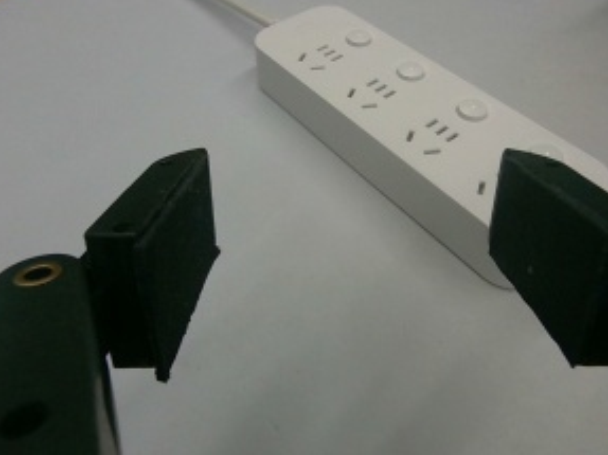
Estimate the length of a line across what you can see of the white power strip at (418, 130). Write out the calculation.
True size: about 7.4 cm
Opposite edges: (373, 185), (460, 81)
Size in the image = sqrt((460 - 373)^2 + (185 - 81)^2) = 136 px
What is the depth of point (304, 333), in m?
0.191
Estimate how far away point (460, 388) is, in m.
0.175
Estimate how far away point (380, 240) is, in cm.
22.0
